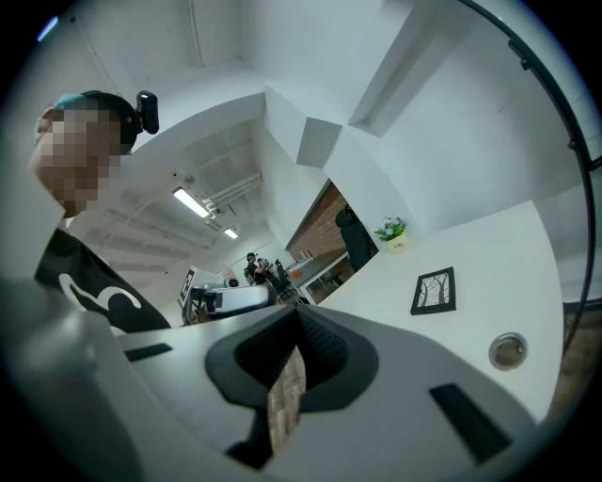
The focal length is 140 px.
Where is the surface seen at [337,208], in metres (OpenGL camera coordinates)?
(0.382, 0.306, -1.470)

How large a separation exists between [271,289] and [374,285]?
51.7cm

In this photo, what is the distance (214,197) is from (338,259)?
242.7 centimetres

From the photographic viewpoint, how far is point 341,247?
6.160 feet

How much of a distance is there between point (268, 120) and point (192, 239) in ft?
14.891

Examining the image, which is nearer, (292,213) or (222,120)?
(222,120)

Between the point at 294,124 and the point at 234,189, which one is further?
the point at 234,189

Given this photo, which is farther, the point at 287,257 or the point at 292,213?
the point at 287,257

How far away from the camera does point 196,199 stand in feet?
7.322

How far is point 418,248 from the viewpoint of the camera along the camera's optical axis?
52.7 centimetres

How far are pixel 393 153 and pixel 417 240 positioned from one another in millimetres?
485

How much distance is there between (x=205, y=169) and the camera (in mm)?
2077

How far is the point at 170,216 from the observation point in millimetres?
2654

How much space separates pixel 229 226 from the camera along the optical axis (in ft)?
14.070

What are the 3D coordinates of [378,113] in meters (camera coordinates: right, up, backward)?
(0.414, 0.663, -0.561)

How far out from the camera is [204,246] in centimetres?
475.3

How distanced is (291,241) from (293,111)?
128.34 inches

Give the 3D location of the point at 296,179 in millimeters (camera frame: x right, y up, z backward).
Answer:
(-52, 676, -1588)

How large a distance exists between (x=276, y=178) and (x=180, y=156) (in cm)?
151.9

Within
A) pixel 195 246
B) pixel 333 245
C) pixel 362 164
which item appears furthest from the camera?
pixel 195 246

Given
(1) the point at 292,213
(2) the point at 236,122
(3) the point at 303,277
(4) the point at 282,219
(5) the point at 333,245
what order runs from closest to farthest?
(2) the point at 236,122
(3) the point at 303,277
(5) the point at 333,245
(1) the point at 292,213
(4) the point at 282,219

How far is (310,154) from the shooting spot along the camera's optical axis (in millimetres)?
870

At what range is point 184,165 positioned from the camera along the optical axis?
1.715 metres
